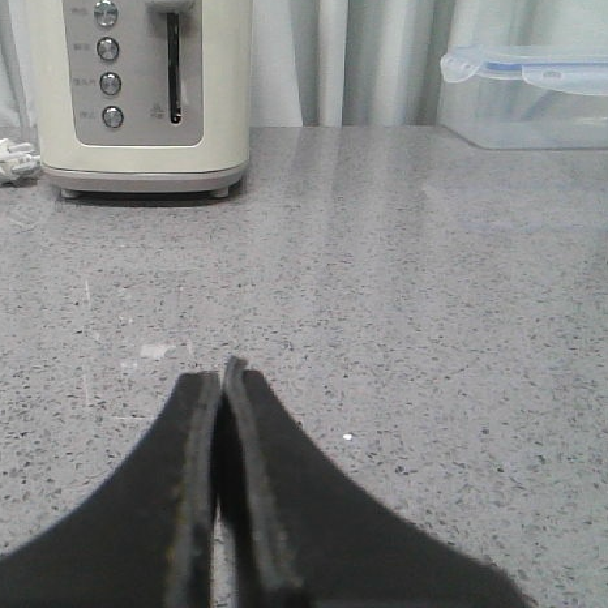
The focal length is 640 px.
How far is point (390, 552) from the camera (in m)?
0.064
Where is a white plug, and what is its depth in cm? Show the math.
Pixel: (8, 158)
Endpoints: (6, 138), (6, 183)
Apparent size = 183 − 138 = 45 px
Real size ≈ 3.4 cm
Distance = focal length × real size / apparent size = 640 × 3.4 / 45 = 48.4 cm
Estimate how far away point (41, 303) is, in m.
0.322
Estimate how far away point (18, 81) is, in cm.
66.4
